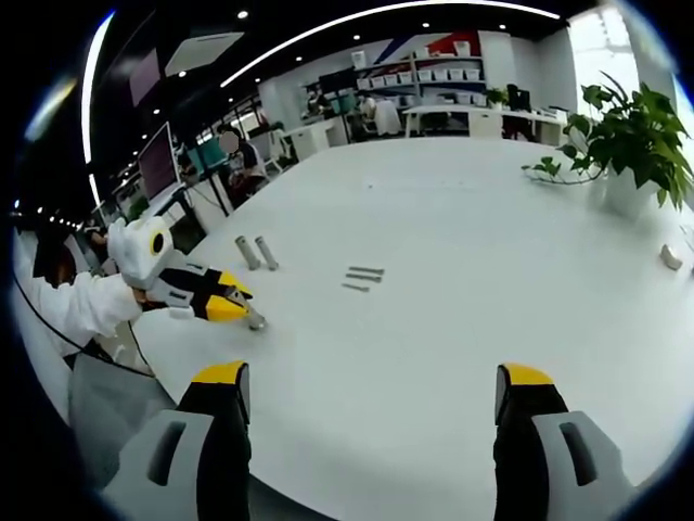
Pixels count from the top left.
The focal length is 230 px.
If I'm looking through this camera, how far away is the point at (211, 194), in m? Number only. 1.76
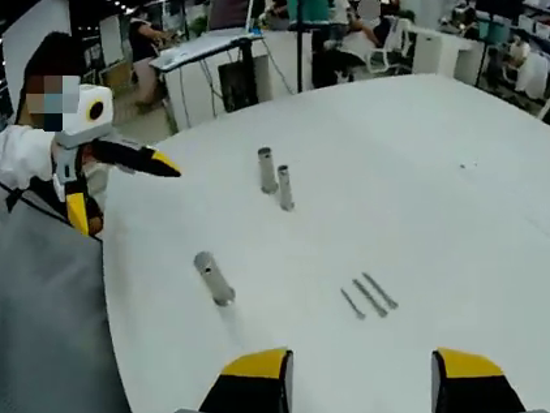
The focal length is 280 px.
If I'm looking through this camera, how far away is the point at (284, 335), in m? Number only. 0.24
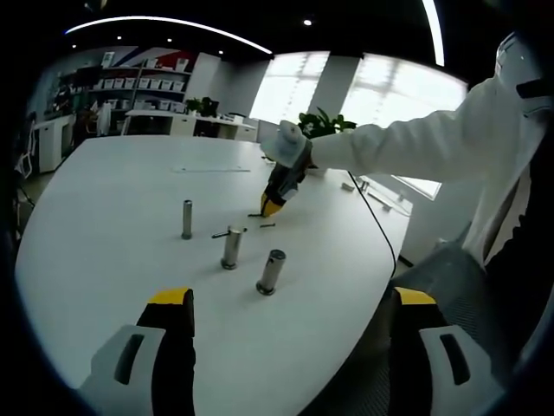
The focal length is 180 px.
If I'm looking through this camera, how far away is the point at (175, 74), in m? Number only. 3.10
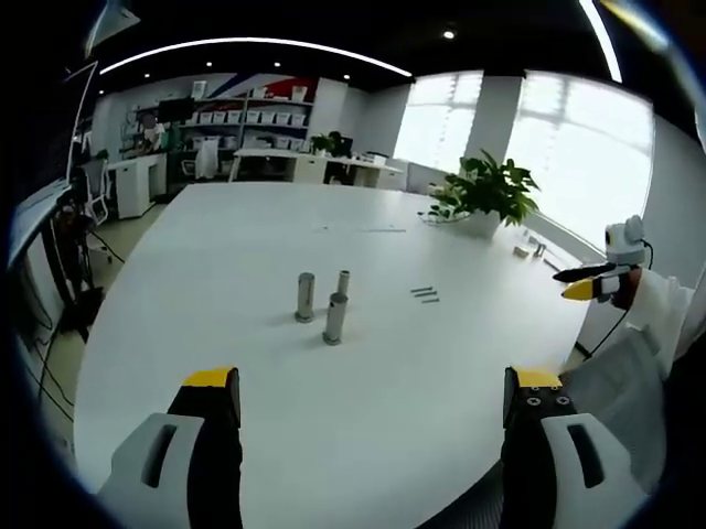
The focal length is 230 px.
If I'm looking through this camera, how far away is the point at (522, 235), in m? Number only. 1.26
